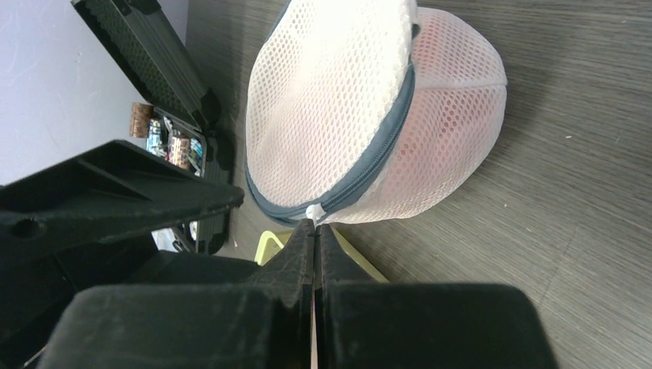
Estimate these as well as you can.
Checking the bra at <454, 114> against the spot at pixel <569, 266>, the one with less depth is the bra at <454, 114>.
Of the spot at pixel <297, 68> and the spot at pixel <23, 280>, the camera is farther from the spot at pixel <297, 68>.
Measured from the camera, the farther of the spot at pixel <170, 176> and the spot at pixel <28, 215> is the spot at pixel <170, 176>.
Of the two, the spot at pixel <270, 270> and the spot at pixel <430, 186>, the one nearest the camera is the spot at pixel <270, 270>.
